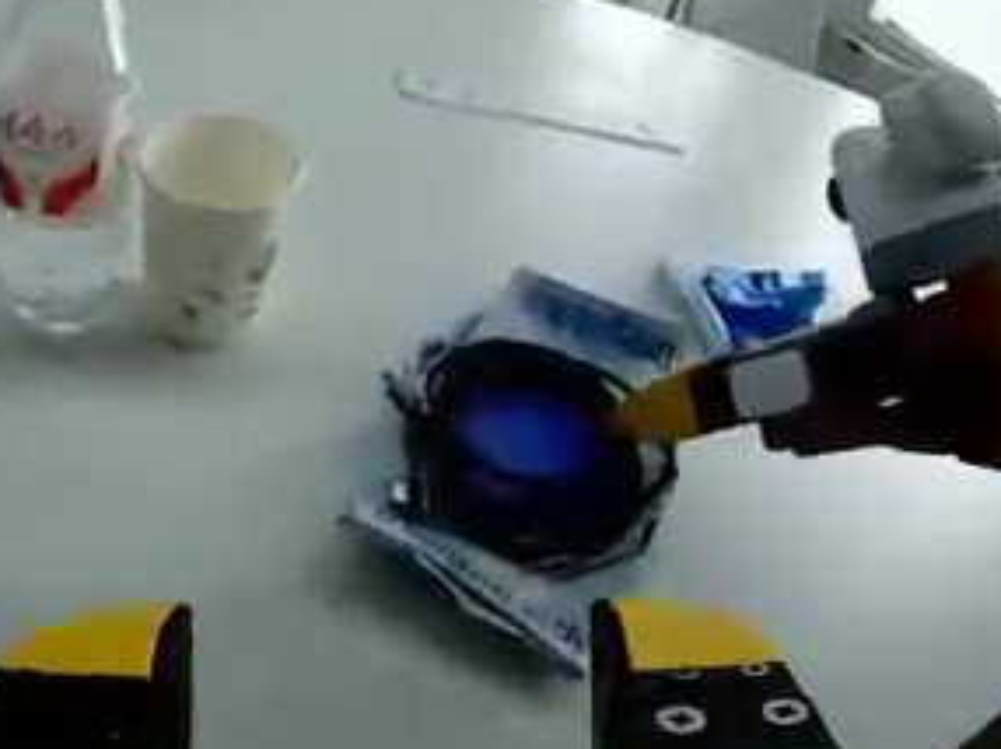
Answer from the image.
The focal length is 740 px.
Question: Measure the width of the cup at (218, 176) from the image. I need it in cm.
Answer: 5.2

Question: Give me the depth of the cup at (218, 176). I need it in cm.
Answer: 30.5

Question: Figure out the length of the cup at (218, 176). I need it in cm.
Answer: 9.7

